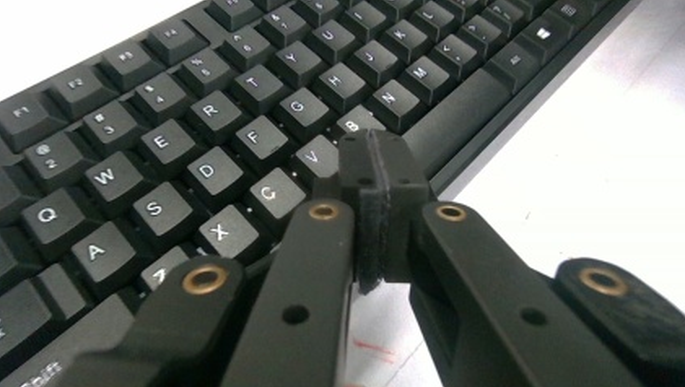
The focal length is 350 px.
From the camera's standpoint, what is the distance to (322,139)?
0.393 feet

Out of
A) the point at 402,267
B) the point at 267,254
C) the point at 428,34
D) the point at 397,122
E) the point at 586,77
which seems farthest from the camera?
the point at 586,77

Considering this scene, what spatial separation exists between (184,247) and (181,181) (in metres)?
0.03

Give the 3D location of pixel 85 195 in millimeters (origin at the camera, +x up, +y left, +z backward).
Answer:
(-1, 80, -109)

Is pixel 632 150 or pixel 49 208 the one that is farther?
pixel 632 150

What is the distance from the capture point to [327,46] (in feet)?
0.45

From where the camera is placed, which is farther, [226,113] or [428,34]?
[428,34]

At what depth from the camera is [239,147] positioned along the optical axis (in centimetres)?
11.8

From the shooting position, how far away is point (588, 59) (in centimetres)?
17.5

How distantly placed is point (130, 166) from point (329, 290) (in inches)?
3.43

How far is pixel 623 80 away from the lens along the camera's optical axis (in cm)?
17.1

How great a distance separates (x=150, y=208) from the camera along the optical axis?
0.342 ft

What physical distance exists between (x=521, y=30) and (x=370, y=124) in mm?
95

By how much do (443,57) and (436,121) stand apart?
3.2cm

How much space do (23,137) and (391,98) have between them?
0.12 meters

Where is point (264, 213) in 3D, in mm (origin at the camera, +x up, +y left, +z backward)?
(-6, 24, -108)

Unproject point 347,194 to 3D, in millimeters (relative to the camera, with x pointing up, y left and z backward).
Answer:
(0, -1, -78)

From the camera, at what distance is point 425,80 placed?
13.5cm

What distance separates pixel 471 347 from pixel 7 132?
5.75 inches

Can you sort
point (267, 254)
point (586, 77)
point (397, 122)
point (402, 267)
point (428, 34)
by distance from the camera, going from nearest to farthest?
point (402, 267) < point (267, 254) < point (397, 122) < point (428, 34) < point (586, 77)

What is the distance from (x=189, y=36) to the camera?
13.5 centimetres

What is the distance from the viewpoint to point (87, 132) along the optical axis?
0.12 m

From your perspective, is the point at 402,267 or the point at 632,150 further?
the point at 632,150
